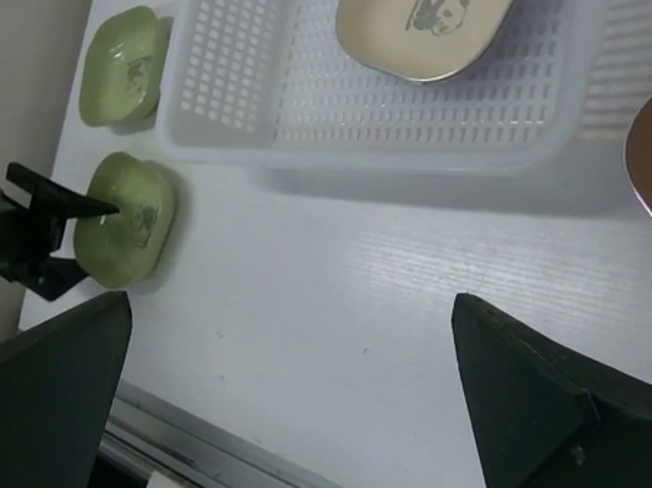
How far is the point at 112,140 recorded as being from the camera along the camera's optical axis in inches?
28.13

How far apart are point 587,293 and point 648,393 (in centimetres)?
30.8

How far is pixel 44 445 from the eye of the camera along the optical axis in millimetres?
102

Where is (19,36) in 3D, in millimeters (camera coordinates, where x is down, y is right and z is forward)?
(-296, -438, 786)

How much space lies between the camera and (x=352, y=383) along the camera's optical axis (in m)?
0.458

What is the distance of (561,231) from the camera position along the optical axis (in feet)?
1.256

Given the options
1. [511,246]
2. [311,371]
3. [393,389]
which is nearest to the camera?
[511,246]

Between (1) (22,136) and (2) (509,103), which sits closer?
(2) (509,103)

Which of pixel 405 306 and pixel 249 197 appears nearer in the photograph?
pixel 405 306

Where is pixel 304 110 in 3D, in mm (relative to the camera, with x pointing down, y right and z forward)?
(-125, -21, 529)

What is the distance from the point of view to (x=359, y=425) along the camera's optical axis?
0.449 meters

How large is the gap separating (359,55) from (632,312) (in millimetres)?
270

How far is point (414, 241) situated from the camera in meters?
0.445

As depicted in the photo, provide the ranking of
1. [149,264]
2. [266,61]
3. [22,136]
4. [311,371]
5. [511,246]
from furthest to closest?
[22,136], [149,264], [266,61], [311,371], [511,246]

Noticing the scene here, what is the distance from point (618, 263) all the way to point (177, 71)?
37.9 cm

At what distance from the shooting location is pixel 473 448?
395 mm

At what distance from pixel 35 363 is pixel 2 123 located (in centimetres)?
82.0

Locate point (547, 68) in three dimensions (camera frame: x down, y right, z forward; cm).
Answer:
(-12.4, 15.6, 40.1)

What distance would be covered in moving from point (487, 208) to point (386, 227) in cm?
8.4

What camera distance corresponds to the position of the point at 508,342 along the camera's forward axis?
108 mm

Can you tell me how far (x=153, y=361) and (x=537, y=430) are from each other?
0.559 m

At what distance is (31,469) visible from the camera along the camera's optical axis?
0.318ft

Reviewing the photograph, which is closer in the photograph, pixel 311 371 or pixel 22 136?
pixel 311 371
